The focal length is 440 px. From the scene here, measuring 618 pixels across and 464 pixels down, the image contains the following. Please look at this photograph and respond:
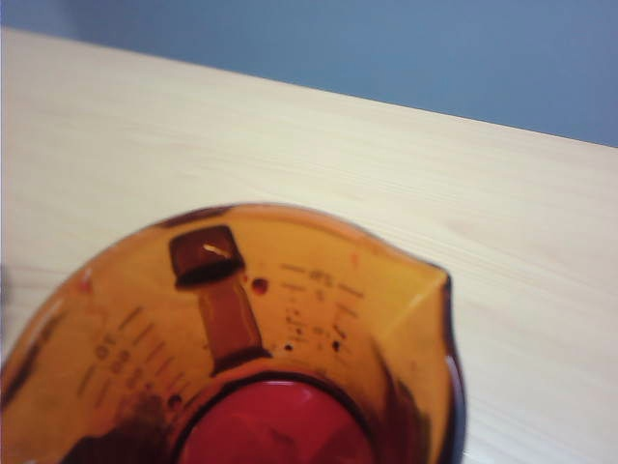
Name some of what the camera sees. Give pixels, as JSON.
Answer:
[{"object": "red grenadine", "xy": [275, 425]}]

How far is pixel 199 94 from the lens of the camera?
570 millimetres

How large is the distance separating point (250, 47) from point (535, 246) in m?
0.430

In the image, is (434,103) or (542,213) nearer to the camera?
(542,213)

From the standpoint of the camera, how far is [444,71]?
1.612 feet

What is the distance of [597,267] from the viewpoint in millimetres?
338

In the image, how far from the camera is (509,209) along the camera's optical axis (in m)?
0.390

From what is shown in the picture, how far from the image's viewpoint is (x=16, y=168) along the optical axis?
449 mm

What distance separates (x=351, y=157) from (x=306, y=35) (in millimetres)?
186

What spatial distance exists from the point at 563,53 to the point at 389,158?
0.192 m

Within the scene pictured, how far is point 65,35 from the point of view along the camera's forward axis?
722mm

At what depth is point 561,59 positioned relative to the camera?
1.414ft

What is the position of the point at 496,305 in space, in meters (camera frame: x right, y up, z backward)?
(0.129, -0.053, -0.313)

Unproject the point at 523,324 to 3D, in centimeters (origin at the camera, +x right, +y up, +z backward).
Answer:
(14.3, -6.4, -30.1)

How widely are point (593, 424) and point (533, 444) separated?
0.039 metres

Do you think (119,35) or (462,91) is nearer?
(462,91)

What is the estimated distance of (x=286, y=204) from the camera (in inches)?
15.75

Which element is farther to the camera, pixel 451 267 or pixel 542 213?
pixel 542 213
